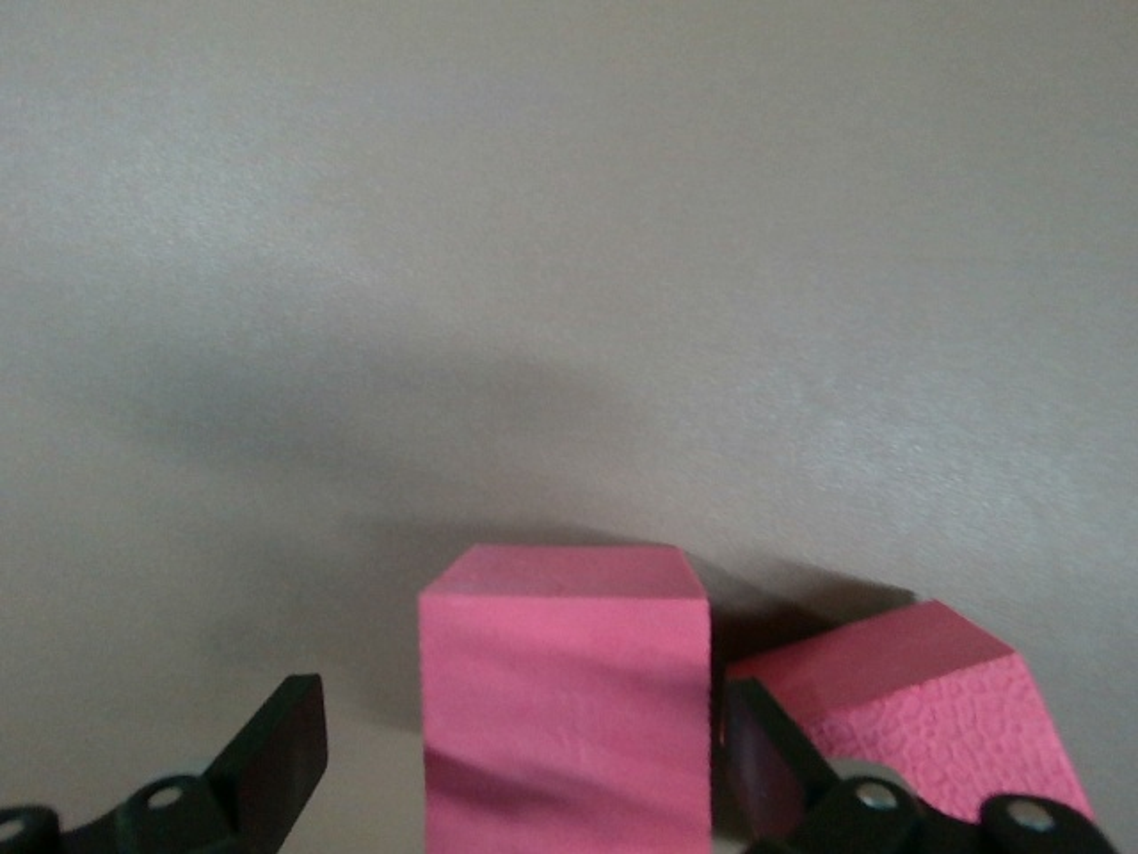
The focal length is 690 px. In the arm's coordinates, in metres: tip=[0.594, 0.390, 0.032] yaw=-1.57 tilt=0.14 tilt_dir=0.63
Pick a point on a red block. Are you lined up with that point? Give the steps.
Red block: at (566, 703)
Where the gripper would land: (527, 680)
Error right in the picture: about 0.011 m
Error up in the picture: about 0.005 m, ignoring height (the point only appears below the landing spot because of the viewpoint)
Picture right, in the arm's axes = (cos(yaw), sin(yaw)) = (cos(-1.57), sin(-1.57)) = (0.001, -1.000)
Picture up, in the arm's axes = (-sin(yaw), cos(yaw)) = (1.000, 0.001)
Move = error right * picture right + error up * picture up = 0.011 * (0.001, -1.000) + 0.005 * (1.000, 0.001) = (0.005, -0.011) m
Goal = tip + move = (0.594, 0.390) + (0.005, -0.011) = (0.599, 0.379) m
Length of the move = sqrt(0.005^2 + (-0.011)^2) = 0.012 m
Lined up (within 0.02 m)? 0.012 < 0.02, so yes
